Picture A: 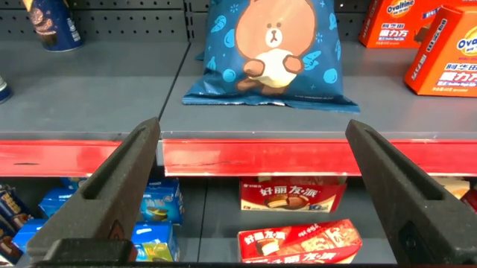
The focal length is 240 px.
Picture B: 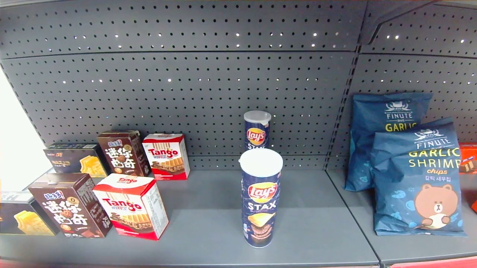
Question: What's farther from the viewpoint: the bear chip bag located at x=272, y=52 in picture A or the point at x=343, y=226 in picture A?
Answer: point at x=343, y=226 in picture A

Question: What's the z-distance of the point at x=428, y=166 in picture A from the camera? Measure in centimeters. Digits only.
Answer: 26.8

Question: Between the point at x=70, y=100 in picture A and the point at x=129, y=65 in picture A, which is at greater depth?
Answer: point at x=129, y=65 in picture A

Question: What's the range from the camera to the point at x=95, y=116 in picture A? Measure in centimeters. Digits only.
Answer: 28.8

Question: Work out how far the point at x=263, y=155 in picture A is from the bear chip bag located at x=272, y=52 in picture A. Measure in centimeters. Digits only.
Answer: 11.2

